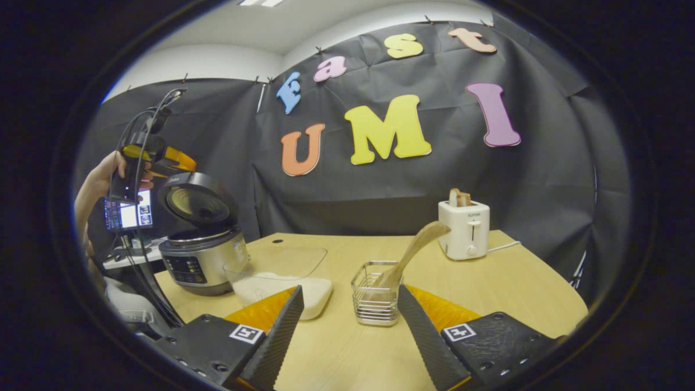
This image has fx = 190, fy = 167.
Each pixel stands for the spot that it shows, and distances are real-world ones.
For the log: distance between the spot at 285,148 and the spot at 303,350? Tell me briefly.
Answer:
1.120m or so.
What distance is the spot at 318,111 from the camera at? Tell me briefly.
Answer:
I'd estimate 0.963m.
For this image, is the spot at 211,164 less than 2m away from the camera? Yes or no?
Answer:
yes
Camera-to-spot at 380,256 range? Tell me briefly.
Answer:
0.591m from the camera.
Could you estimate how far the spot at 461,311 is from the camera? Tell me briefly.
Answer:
Estimated at 0.081m.
